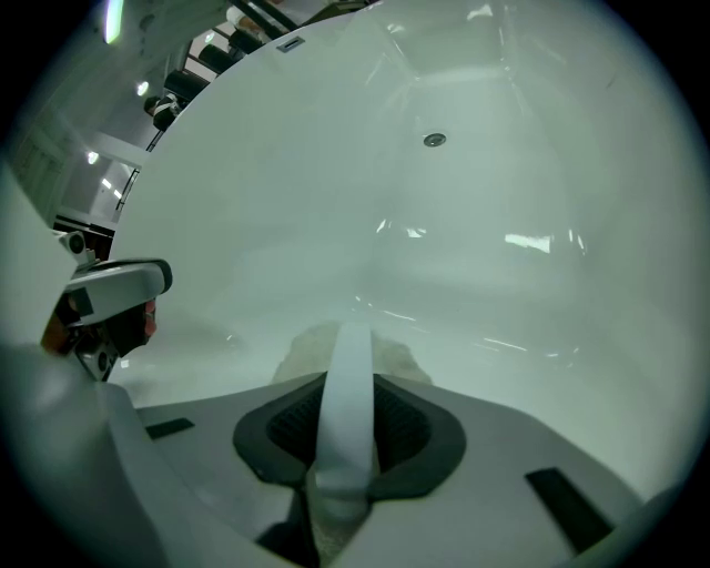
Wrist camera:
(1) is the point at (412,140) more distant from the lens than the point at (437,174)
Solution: Yes.
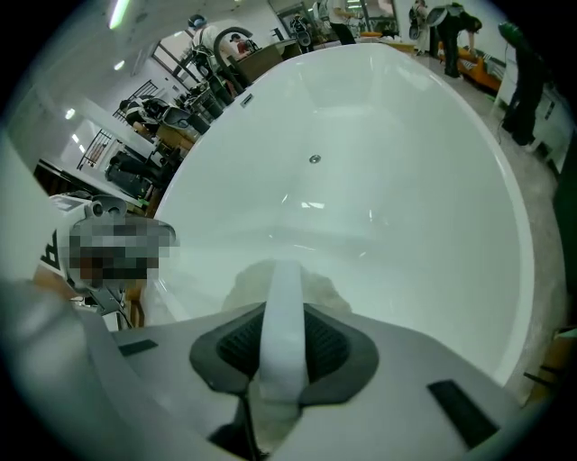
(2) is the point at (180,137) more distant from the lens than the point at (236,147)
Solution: Yes.
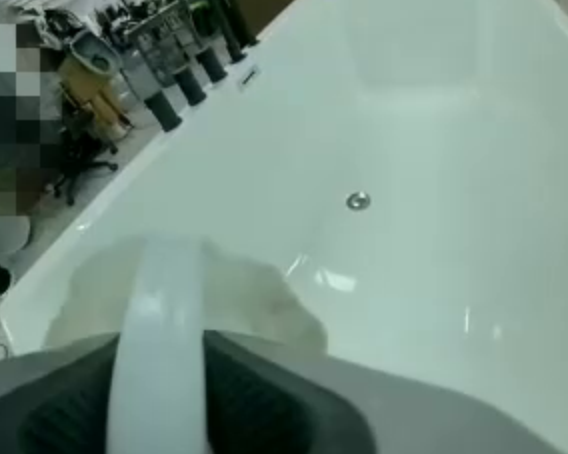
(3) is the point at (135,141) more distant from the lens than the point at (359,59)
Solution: Yes.
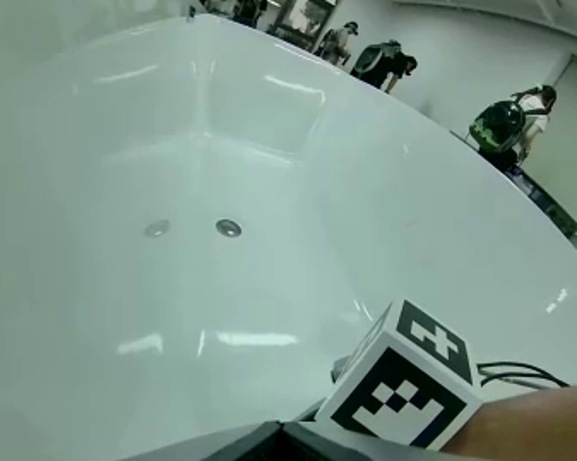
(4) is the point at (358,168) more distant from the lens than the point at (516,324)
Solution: Yes.
